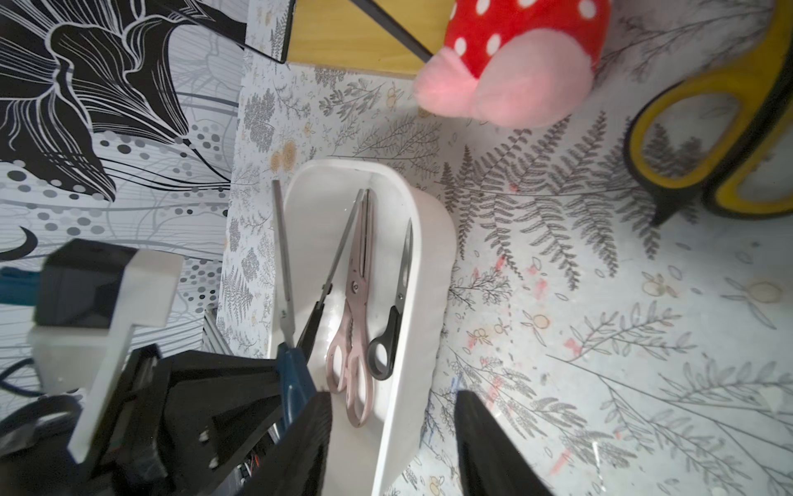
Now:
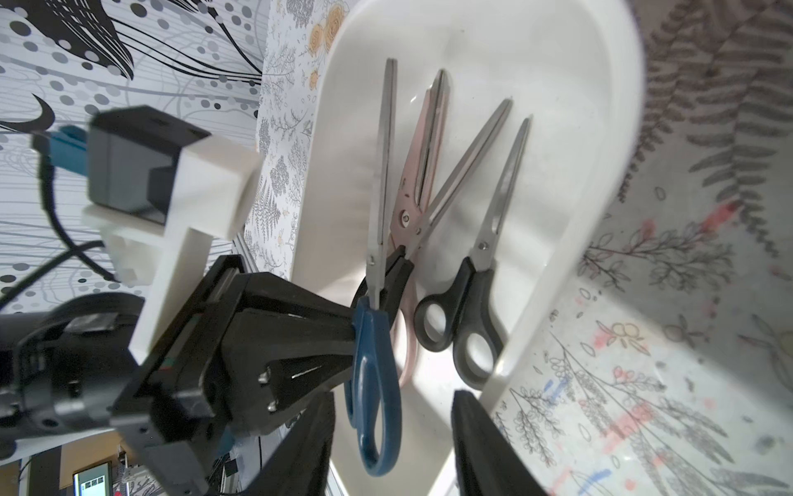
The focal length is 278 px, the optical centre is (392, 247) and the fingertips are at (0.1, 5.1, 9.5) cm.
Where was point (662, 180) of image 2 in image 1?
[476, 246]
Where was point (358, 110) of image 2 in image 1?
[312, 219]
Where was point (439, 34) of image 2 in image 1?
[364, 173]
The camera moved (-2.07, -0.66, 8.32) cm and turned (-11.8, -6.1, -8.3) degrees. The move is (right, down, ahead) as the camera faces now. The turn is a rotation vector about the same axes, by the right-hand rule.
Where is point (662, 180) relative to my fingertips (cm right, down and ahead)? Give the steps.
Match in image 1: (476, 246)
Lens distortion: small
Corrected for the turn = (476, 246) rotated by (11.8, 6.1, 8.3) degrees = (515, 202)
Parallax in x = 515 − 662 = -147 px
Pixels from centre = 515 − 392 = 123 px
Depth = (focal length × move right − pixels from centre × move ahead) / parallax = (278 × (-2.07) − 123 × 8.32) / (-147) = (-575.46 − 1023.36) / (-147) = -1598.82 / (-147) = 10.9 cm
Right of the camera = (x − centre x) × depth / focal length = (662 − 392) × 10.9 / 278 = 10.6 cm
Down from the camera = (y − centre y) × depth / focal length = (180 − 247) × 10.9 / 278 = -2.6 cm
From the fingertips = (right, down, depth) − fingertips = (10.6, -2.6, 10.9) − (0.1, 5.1, 9.5) = (10.5, -7.7, 1.4) cm
Between the fingers? no
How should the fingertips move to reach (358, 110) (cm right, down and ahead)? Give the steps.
Match in image 1: (312, 219)
Lens distortion: small, but non-square pixels can throw off triangulation
Depth by eye ≈ 18.7 cm
Right of the camera ≈ -2.3 cm
Down from the camera ≈ -8.6 cm
From the fingertips = (right, down, depth) − fingertips = (-2.3, -8.6, 18.7) − (0.1, 5.1, 9.5) = (-2.4, -13.7, 9.2) cm
Between the fingers? no
